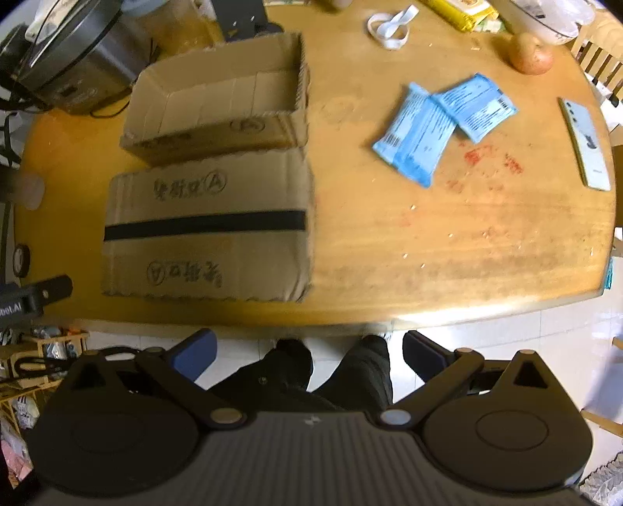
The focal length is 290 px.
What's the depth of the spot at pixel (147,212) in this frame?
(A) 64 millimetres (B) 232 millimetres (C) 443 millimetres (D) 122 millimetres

(B) 232 millimetres

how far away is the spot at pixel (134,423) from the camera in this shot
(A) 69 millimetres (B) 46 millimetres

(B) 46 millimetres

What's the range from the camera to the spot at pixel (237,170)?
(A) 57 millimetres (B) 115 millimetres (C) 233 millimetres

(C) 233 millimetres

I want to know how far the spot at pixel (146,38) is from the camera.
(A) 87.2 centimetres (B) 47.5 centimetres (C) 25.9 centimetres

(C) 25.9 centimetres

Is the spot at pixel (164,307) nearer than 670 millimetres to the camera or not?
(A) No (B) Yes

(B) Yes

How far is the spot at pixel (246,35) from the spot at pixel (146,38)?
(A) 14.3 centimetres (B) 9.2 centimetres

(A) 14.3 centimetres

